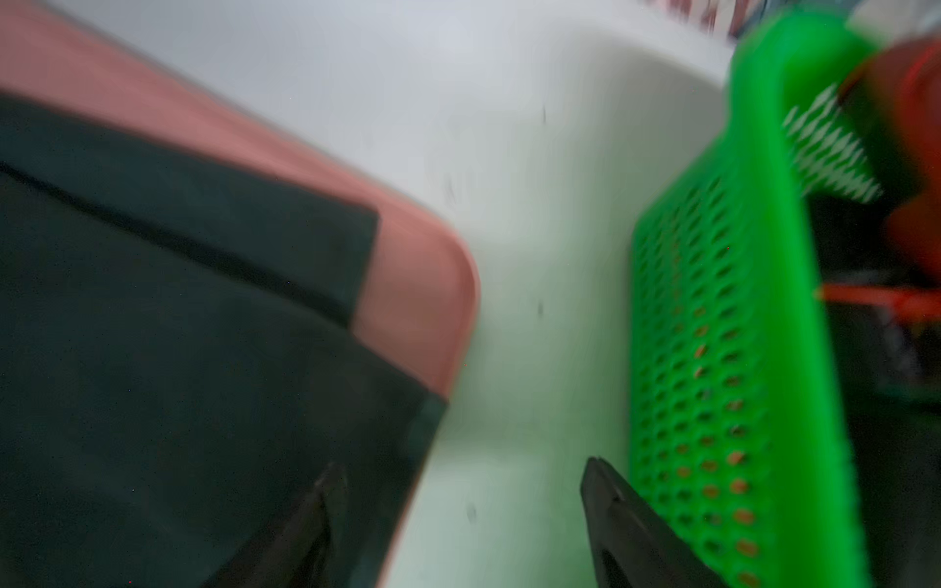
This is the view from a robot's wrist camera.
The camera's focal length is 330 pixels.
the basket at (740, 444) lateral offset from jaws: 8.8 cm to the right
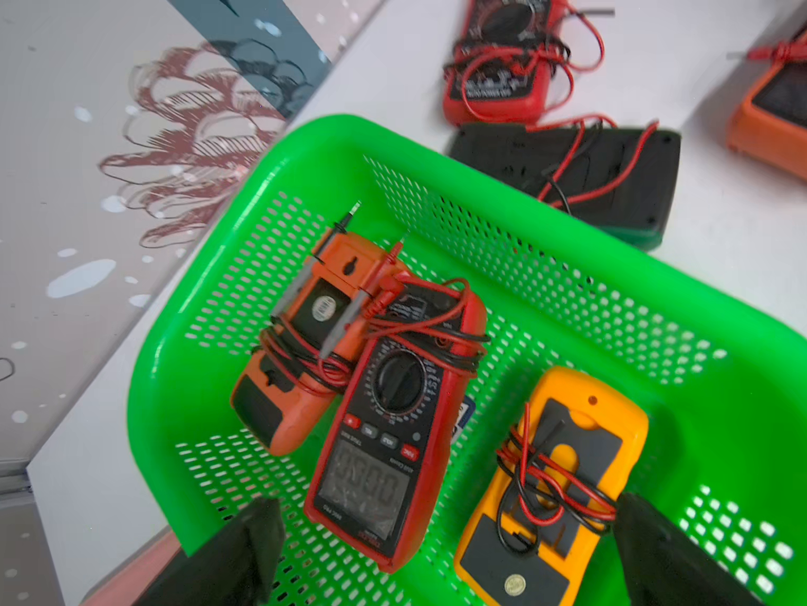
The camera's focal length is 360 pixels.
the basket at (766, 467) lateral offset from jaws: 14.7 cm to the right
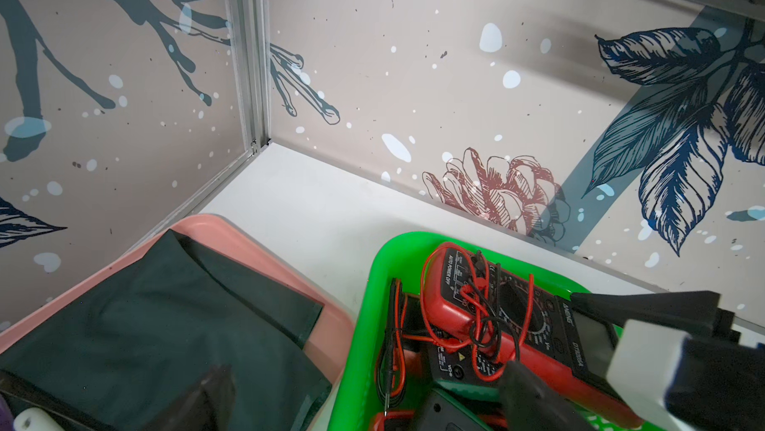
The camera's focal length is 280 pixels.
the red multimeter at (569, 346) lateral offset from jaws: 16.8 cm to the right
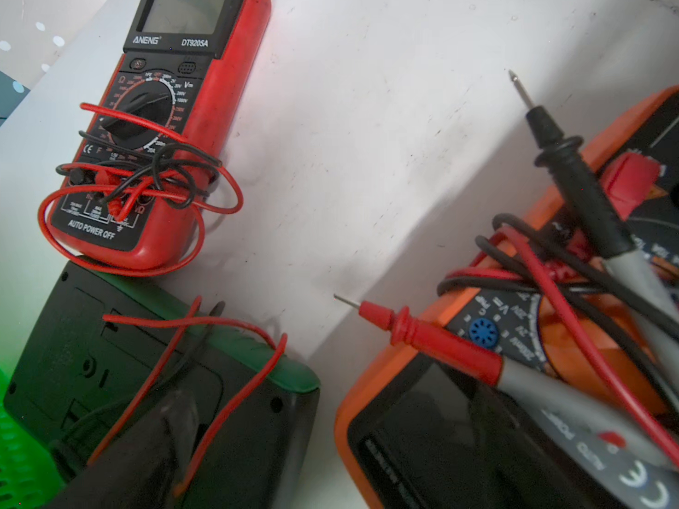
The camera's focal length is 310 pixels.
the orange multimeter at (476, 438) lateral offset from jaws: 4.5 cm to the right
